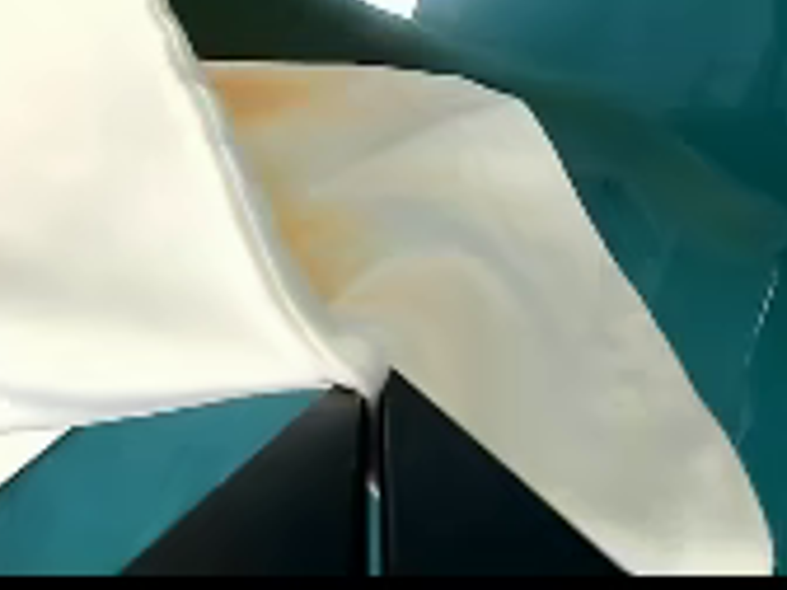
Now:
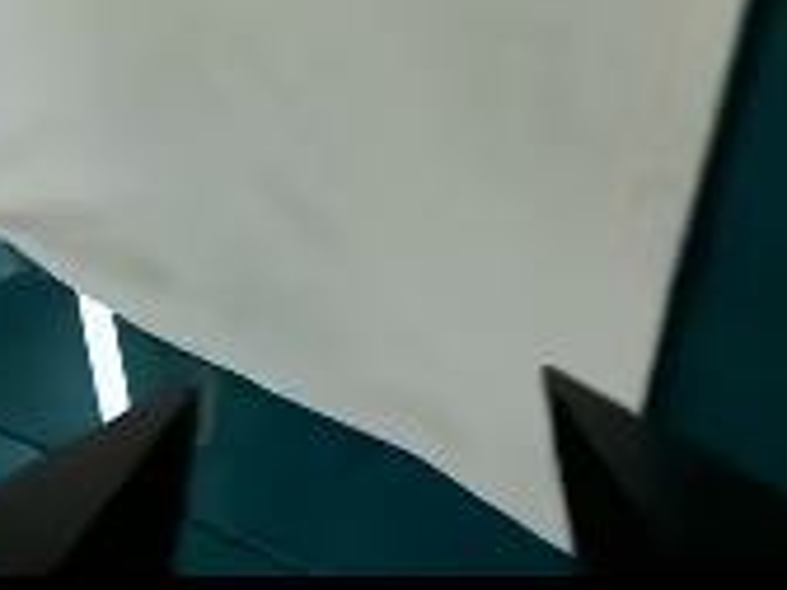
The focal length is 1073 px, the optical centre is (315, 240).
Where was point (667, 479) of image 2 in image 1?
on the gripper
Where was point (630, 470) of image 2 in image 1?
on the gripper
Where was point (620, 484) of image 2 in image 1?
on the gripper
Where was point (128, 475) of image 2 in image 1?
on the gripper
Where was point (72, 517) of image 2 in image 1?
on the gripper
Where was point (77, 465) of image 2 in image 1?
on the gripper
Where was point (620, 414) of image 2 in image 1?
on the gripper
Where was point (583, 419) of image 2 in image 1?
on the gripper
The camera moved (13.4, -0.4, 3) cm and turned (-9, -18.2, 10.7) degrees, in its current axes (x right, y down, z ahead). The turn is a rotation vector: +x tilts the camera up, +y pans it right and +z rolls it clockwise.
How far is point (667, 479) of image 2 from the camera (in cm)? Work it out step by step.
Same point in image 1: it moves with the camera, so can't triangulate
Depth by eye ~ 13.2 cm
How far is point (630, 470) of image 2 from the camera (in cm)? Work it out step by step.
Same point in image 1: it moves with the camera, so can't triangulate
Depth by eye ~ 14.0 cm
